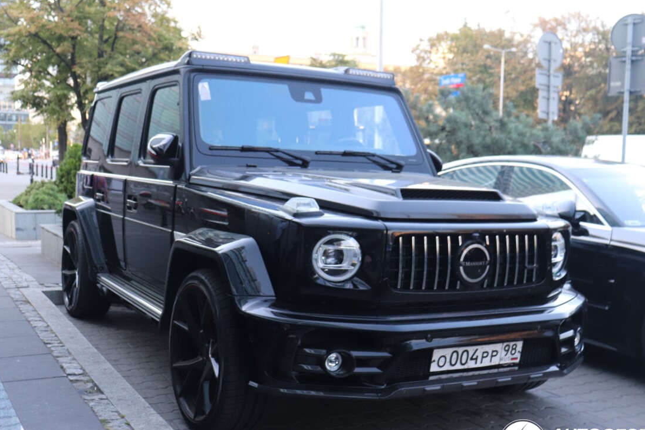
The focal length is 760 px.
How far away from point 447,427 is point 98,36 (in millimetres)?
20837

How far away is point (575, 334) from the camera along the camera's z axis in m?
4.00

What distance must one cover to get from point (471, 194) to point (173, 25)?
841 inches

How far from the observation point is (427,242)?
139 inches

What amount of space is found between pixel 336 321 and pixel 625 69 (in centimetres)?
872

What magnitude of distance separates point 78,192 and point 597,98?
38.8 meters

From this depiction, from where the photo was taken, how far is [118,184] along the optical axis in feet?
18.6

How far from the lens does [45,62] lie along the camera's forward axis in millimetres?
22609

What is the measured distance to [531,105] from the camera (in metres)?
46.6

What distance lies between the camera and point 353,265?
343cm

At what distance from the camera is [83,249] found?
6.31m

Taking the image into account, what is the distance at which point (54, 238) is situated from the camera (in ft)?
33.8

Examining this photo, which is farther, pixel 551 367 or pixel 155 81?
pixel 155 81

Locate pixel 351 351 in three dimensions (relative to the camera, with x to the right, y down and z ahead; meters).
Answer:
(0.13, 0.60, 3.36)

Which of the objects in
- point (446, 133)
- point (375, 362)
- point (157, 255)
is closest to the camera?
point (375, 362)

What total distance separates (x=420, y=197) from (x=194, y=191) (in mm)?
1346

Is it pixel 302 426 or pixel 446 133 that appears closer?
pixel 302 426

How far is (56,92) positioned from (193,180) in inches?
781

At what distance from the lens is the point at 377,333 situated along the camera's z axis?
3352mm

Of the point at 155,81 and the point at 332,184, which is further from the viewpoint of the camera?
the point at 155,81

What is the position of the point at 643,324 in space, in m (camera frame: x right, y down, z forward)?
(2.13, 0.73, 5.11)

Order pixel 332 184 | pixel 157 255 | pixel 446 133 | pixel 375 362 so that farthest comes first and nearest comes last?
1. pixel 446 133
2. pixel 157 255
3. pixel 332 184
4. pixel 375 362

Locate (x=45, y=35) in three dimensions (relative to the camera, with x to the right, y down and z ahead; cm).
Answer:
(-806, -522, 2204)
